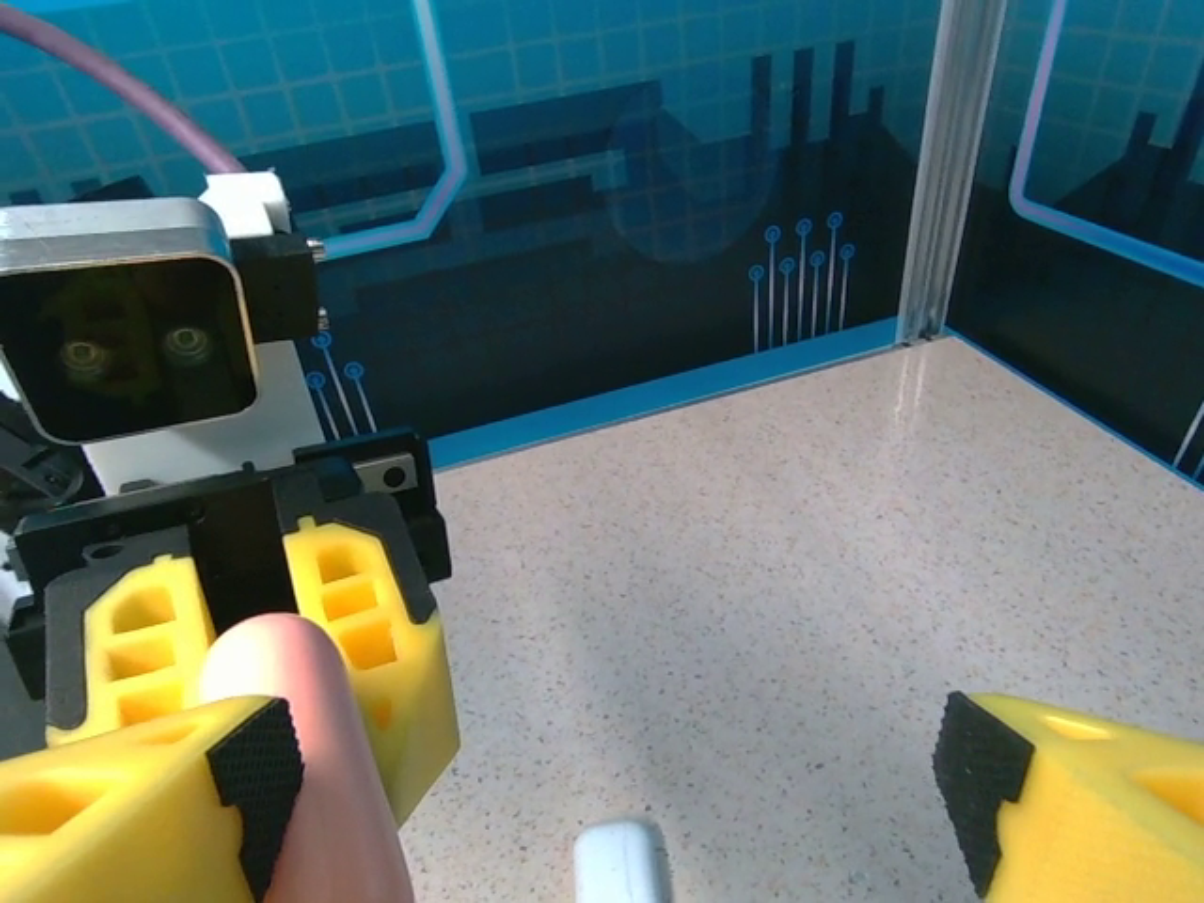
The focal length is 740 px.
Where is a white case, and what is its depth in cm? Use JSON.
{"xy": [623, 864], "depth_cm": 38.4}
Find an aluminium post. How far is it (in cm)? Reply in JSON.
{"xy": [950, 170], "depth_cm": 76.9}
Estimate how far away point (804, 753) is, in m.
0.45
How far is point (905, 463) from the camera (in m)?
0.65
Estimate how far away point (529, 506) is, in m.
0.66
